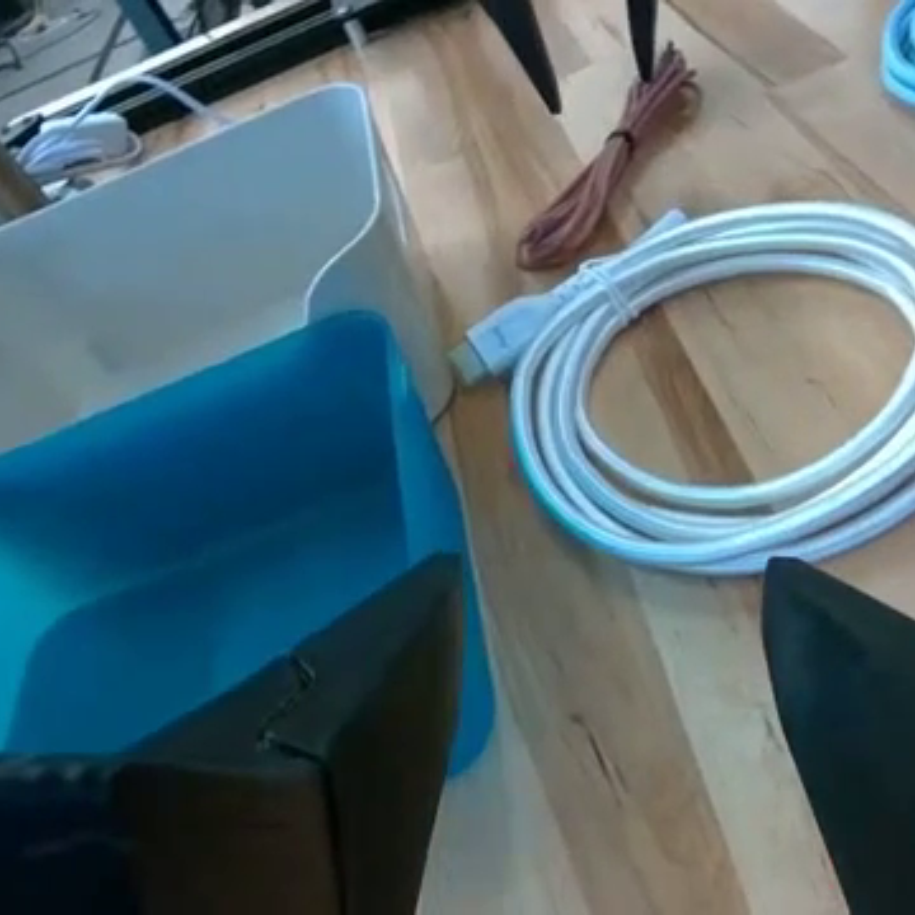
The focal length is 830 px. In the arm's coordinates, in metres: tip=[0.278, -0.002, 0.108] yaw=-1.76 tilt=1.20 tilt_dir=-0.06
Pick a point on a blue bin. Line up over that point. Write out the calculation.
Blue bin: at (90, 575)
Going straight down, the gripper lands at: (760, 890)
Error right in the picture ≈ -0.212 m
Error up in the picture ≈ 0.123 m
Picture right, in the arm's axes = (cos(yaw), sin(yaw)) = (cos(-1.76), sin(-1.76)) = (-0.188, -0.982)
Picture up, in the arm's axes = (-sin(yaw), cos(yaw)) = (0.982, -0.188)
Move = error right × picture right + error up × picture up = -0.212 × (-0.188, -0.982) + 0.123 × (0.982, -0.188) = (0.161, 0.185) m
New position = tip + move = (0.278, -0.002) + (0.161, 0.185) = (0.439, 0.183) m
Distance to move = √(0.161² + 0.185²) = 0.245 m
Already lined up (within 0.02 m)? 0.245 ≥ 0.02, so no
